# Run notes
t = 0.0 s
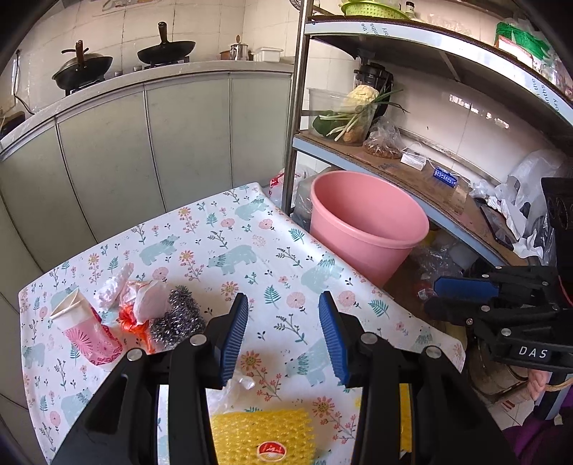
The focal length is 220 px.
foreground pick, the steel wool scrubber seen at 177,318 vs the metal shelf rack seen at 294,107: the steel wool scrubber
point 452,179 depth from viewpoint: 455 mm
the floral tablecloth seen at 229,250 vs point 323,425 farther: the floral tablecloth seen at 229,250
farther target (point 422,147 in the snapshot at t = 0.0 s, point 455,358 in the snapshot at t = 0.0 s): point 422,147 in the snapshot at t = 0.0 s
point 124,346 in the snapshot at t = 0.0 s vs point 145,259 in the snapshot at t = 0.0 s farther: point 145,259 in the snapshot at t = 0.0 s
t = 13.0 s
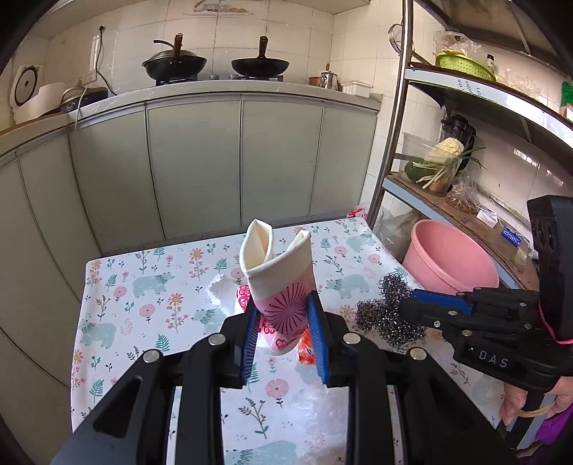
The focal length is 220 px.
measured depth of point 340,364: 70 mm
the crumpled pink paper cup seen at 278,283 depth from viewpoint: 101 mm
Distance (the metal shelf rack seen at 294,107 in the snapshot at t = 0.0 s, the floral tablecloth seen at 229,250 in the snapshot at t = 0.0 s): 532 mm
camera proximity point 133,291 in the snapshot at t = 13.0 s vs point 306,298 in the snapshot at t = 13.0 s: point 306,298 in the snapshot at t = 13.0 s
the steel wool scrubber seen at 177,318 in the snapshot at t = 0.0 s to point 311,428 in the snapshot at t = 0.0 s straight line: 147 mm
